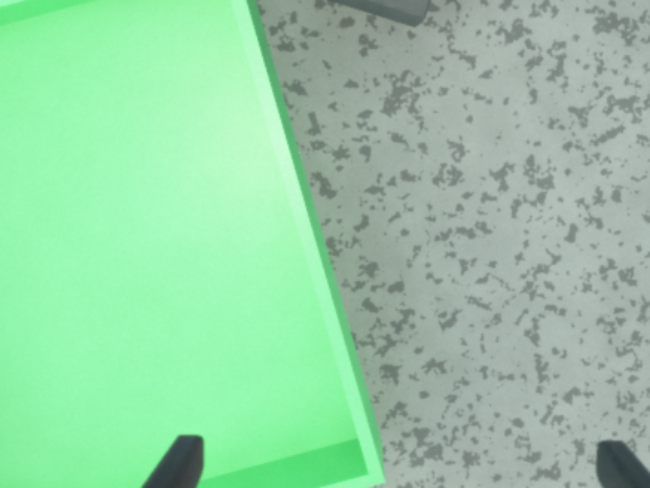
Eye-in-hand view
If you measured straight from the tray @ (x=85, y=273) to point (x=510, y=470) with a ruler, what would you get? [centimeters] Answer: 23.0 centimeters.
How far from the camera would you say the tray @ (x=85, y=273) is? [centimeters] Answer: 36.1 centimeters.
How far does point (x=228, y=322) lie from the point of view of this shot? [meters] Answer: 0.364 meters.
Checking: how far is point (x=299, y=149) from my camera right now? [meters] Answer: 0.348 meters.
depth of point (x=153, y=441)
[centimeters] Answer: 37.8 centimeters.
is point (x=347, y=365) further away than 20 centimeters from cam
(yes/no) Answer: Yes.
